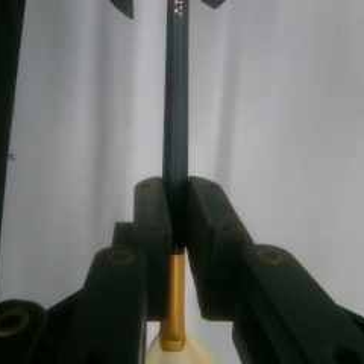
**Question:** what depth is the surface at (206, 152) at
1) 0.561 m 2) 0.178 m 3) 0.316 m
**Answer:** 2) 0.178 m

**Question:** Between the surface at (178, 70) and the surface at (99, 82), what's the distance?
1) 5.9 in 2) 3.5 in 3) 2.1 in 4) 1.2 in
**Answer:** 2) 3.5 in

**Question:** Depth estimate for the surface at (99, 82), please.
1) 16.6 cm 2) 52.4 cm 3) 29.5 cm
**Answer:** 1) 16.6 cm

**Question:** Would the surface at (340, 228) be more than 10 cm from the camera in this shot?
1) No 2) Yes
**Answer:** 2) Yes

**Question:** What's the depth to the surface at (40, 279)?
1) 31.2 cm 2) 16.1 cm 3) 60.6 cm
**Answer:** 2) 16.1 cm

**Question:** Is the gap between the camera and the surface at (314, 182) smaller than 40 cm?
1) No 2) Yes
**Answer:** 2) Yes

